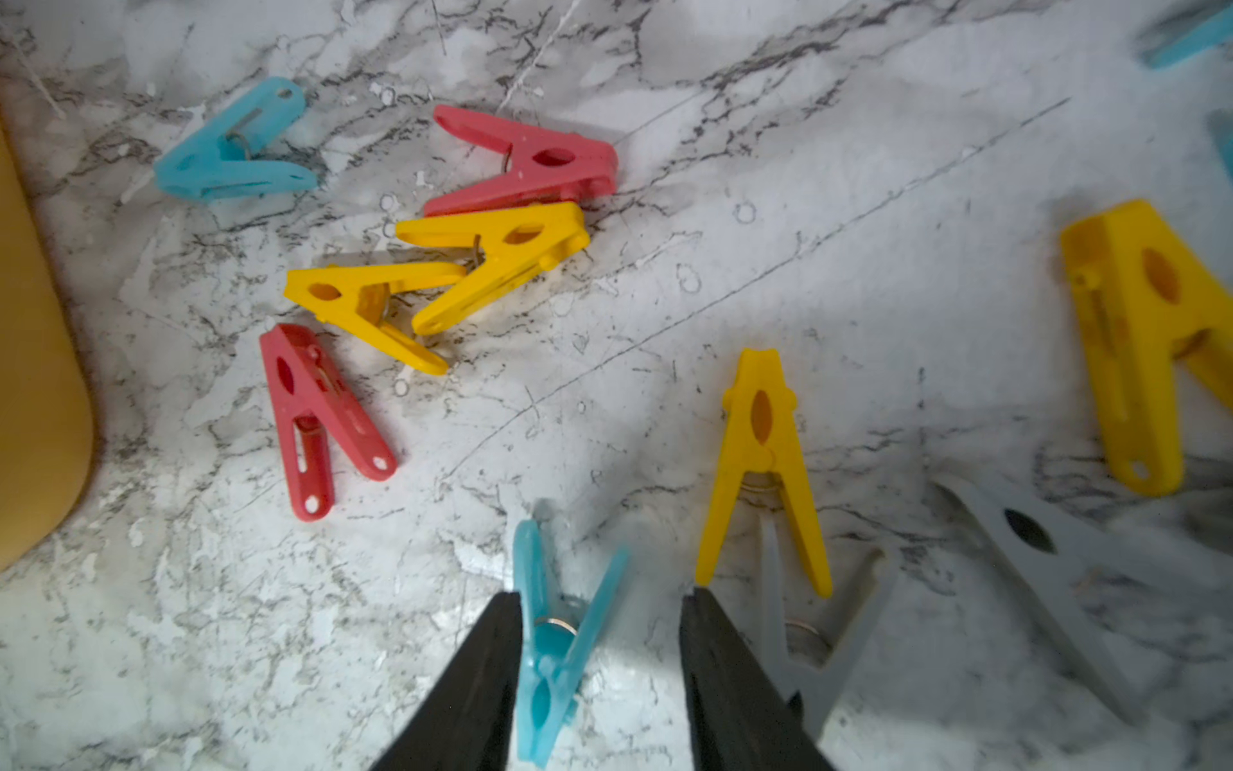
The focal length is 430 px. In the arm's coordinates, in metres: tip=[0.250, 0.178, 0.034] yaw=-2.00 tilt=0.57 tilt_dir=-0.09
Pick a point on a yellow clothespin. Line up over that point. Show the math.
Yellow clothespin: pixel (760, 403)
Spot straight below the gripper: (621, 578)
Error right in the picture: about 0.036 m
Error up in the picture: about 0.045 m
Picture right, in the arm's axes = (cos(yaw), sin(yaw)) = (cos(-2.00), sin(-2.00)) = (-0.416, -0.909)
Picture up, in the arm's axes = (-sin(yaw), cos(yaw)) = (0.909, -0.416)
Move = error right * picture right + error up * picture up = 0.036 * (-0.416, -0.909) + 0.045 * (0.909, -0.416) = (0.026, -0.051) m
Goal = tip + move = (0.250, 0.178) + (0.026, -0.051) = (0.276, 0.127) m
Length of the move = sqrt(0.026^2 + (-0.051)^2) = 0.057 m
Lined up before moving (within 0.02 m)? 0.057 >= 0.02, so no
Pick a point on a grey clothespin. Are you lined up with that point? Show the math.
Grey clothespin: pixel (1050, 550)
Spot straight below the gripper: (621, 578)
Error right in the picture: about 0.094 m
Error up in the picture: about 0.016 m
Picture right, in the arm's axes = (cos(yaw), sin(yaw)) = (cos(-2.00), sin(-2.00)) = (-0.416, -0.909)
Picture up, in the arm's axes = (-sin(yaw), cos(yaw)) = (0.909, -0.416)
Move = error right * picture right + error up * picture up = 0.094 * (-0.416, -0.909) + 0.016 * (0.909, -0.416) = (-0.025, -0.092) m
Goal = tip + move = (0.250, 0.178) + (-0.025, -0.092) = (0.225, 0.086) m
Length of the move = sqrt((-0.025)^2 + (-0.092)^2) = 0.095 m
Lined up (within 0.02 m)? 0.095 >= 0.02, so no
